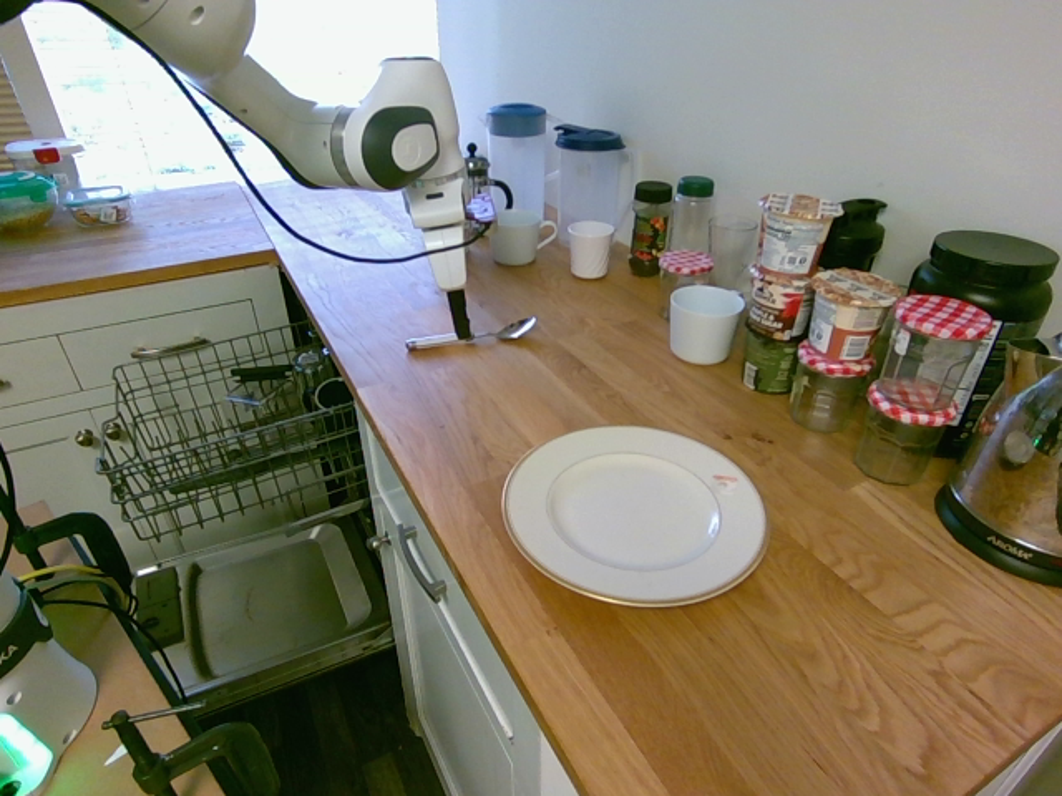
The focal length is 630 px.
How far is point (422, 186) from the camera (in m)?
0.770
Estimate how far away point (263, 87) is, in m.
0.659
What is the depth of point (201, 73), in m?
0.538
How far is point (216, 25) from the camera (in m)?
0.495
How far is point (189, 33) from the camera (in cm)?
49.0
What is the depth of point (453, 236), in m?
0.760
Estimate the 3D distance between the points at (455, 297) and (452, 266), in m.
0.073
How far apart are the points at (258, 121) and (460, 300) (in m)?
0.308
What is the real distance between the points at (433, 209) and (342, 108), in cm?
14.2
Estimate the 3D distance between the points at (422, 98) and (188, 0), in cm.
27.5
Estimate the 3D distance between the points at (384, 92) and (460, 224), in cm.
16.4
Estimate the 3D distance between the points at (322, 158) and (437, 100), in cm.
14.7
